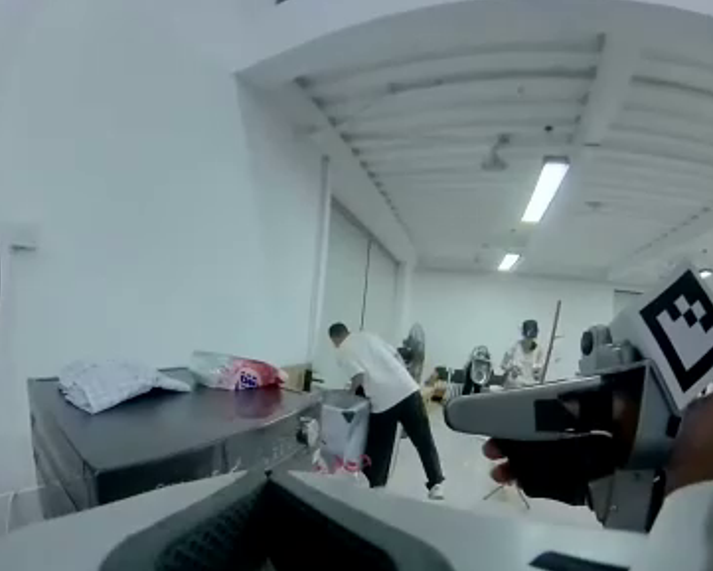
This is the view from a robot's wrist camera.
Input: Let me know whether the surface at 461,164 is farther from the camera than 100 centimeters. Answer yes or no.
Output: Yes.
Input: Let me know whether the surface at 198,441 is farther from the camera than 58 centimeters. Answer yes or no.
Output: No.
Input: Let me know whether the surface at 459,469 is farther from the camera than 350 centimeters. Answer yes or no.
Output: No.
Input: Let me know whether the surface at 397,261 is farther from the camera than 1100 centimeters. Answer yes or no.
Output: No.
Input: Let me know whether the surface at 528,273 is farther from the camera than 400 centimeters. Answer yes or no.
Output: Yes.
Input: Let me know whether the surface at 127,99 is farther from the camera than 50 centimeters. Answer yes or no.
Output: Yes.
